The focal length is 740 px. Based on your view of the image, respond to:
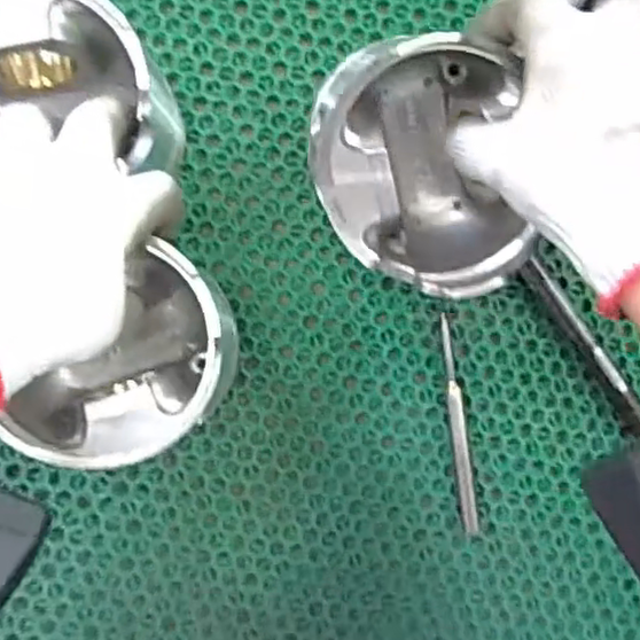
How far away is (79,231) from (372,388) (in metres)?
0.190

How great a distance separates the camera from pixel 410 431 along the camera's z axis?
44.6cm

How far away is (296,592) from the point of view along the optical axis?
1.458 feet

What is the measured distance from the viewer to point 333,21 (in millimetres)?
445

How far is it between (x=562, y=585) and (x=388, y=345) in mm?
183

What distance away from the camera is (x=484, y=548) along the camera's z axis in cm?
44.4

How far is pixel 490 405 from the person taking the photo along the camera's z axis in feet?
1.468

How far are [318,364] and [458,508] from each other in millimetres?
122

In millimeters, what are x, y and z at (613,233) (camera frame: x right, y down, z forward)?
(110, -32, 264)

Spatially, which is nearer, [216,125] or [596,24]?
[596,24]

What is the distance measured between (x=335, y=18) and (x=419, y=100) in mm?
115

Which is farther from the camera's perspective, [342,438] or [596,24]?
[342,438]

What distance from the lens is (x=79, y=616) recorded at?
44.3cm

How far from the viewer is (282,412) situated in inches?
17.57

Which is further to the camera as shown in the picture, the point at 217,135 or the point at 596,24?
the point at 217,135

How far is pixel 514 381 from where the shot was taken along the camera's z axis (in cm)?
44.8

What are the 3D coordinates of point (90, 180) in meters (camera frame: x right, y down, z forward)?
(-0.101, -0.063, 0.352)

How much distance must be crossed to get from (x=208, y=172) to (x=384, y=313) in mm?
133

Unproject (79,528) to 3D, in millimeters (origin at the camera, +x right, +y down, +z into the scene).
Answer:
(-132, 117, 443)

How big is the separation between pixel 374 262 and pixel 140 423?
0.133 metres

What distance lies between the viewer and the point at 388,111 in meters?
0.368

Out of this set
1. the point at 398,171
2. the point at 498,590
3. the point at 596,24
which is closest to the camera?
the point at 596,24

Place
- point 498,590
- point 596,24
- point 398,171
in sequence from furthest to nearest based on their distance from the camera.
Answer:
1. point 498,590
2. point 398,171
3. point 596,24
